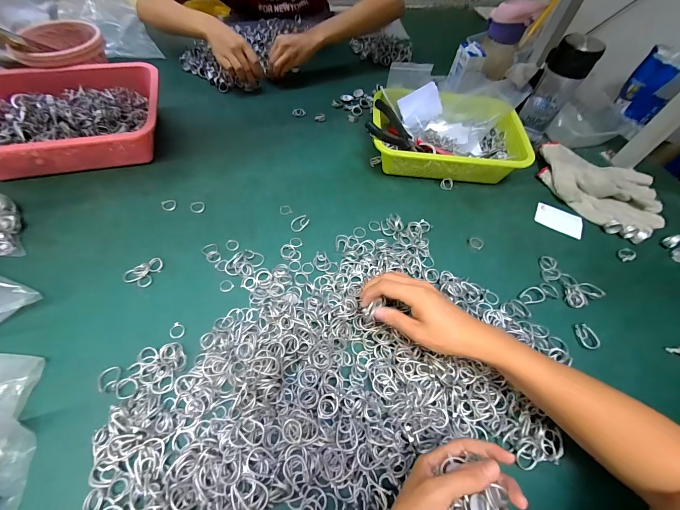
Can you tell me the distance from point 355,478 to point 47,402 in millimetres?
343

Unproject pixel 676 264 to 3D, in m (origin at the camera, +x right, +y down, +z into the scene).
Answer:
(0.544, 0.015, 0.522)

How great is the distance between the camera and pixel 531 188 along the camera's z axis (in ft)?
1.946

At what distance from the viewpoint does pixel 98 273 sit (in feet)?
1.356

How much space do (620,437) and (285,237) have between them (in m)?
0.425

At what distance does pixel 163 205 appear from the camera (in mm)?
487

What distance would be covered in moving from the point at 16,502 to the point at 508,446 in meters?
0.493

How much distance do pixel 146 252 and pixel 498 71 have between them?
0.774 metres

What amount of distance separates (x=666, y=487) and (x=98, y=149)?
782 mm

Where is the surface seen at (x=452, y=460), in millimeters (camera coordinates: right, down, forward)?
(95, 175, 268)

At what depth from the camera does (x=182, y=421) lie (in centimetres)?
32.7

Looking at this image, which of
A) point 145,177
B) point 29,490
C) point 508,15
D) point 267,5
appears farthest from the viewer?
point 267,5

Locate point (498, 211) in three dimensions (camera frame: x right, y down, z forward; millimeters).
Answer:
(271, -74, 539)

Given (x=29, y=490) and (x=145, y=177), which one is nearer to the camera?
(x=29, y=490)

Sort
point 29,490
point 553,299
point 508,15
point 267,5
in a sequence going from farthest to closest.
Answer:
point 267,5 > point 508,15 > point 553,299 > point 29,490

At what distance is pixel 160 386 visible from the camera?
34.8cm

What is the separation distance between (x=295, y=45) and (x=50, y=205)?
21.57 inches

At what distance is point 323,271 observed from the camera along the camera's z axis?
447 mm

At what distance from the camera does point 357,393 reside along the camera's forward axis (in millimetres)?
355

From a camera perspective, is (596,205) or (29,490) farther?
(596,205)

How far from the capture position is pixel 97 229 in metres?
0.443

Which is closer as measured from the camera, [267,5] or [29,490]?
[29,490]

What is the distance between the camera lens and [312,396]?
0.345 metres
